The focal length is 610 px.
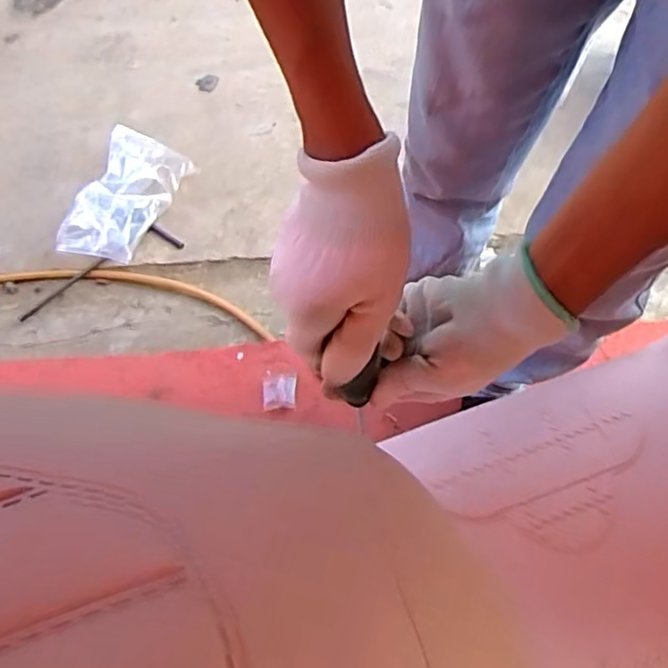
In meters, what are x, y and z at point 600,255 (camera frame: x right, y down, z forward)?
(0.138, -0.041, 0.312)

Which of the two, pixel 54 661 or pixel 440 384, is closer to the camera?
pixel 440 384

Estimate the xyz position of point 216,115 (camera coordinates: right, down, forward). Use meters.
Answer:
(-0.267, -0.499, 1.400)

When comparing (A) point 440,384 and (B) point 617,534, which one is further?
(B) point 617,534

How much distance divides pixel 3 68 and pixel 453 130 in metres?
1.42

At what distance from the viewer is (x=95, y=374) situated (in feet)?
3.48

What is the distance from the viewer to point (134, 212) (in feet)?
3.90

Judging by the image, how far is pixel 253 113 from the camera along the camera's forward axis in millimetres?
1409

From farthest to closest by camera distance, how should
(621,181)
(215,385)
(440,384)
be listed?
(215,385), (440,384), (621,181)

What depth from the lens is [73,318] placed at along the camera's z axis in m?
1.15

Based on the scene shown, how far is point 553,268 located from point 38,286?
1.12m

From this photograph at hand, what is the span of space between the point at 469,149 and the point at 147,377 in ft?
2.24

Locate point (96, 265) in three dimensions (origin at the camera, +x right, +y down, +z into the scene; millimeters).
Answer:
(-457, -133, 1191)

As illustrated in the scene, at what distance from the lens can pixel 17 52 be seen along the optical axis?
1.56 metres

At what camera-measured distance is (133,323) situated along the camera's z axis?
1123 mm

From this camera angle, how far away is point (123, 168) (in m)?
1.27

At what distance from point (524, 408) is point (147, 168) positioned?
0.98m

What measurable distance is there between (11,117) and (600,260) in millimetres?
1536

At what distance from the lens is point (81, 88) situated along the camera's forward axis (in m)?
1.48

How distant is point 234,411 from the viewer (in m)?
0.96

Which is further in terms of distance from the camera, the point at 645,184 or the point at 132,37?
the point at 132,37

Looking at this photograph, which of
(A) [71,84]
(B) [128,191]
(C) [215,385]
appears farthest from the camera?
(A) [71,84]

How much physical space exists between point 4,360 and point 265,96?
81.3 centimetres
